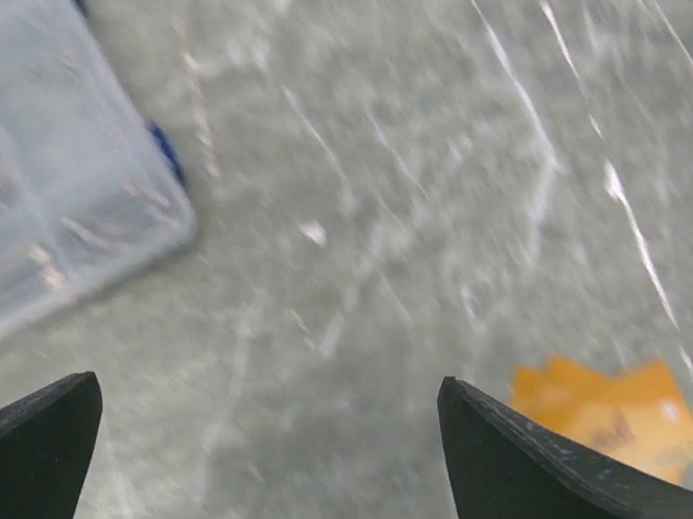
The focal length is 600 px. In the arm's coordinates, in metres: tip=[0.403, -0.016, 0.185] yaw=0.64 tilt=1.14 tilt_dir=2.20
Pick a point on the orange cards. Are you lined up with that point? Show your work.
Orange cards: pixel (614, 417)
Spot straight below the gripper: (274, 434)
Gap right in the picture ≈ 0.181 m
Gap up in the picture ≈ 0.011 m
Picture right, in the arm's axes = (cos(yaw), sin(yaw)) = (cos(0.64), sin(0.64)) = (0.802, 0.597)
Picture up, in the arm's axes = (-sin(yaw), cos(yaw)) = (-0.597, 0.802)
Move = gap right × picture right + gap up × picture up = 0.181 × (0.802, 0.597) + 0.011 × (-0.597, 0.802) = (0.139, 0.117) m
Goal = tip + move = (0.403, -0.016) + (0.139, 0.117) = (0.542, 0.101) m
Length of the move = √(0.139² + 0.117²) = 0.182 m
Lined up (within 0.02 m)? 0.182 ≥ 0.02, so no
